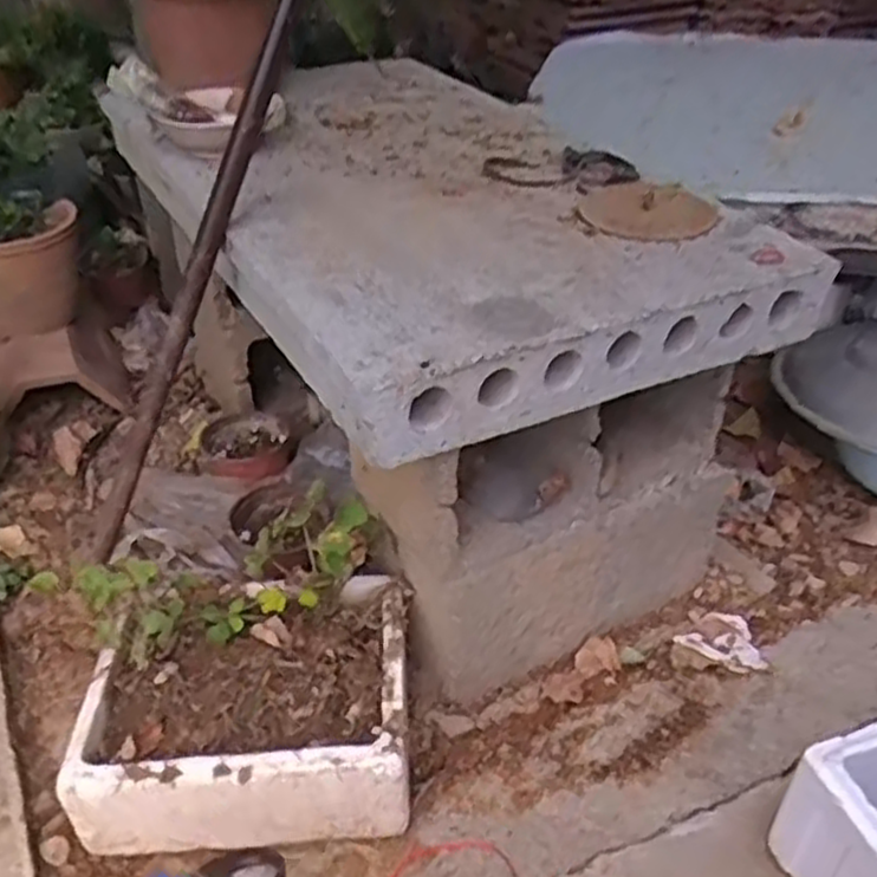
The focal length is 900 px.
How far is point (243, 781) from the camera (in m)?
0.84
